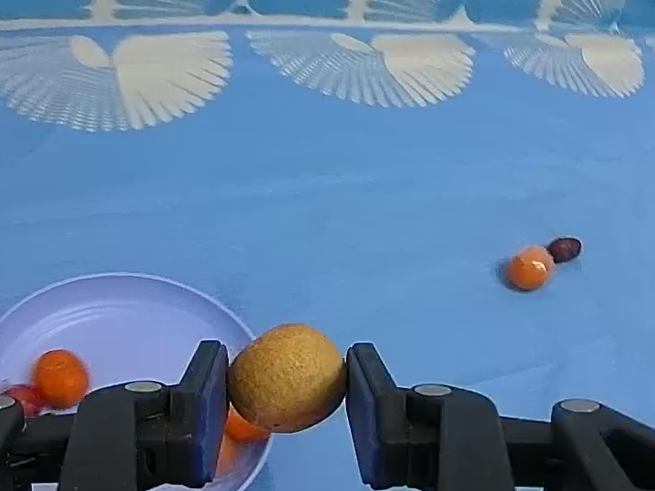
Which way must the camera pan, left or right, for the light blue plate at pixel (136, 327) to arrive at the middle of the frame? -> Left
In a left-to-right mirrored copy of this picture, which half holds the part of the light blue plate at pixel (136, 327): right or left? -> Right
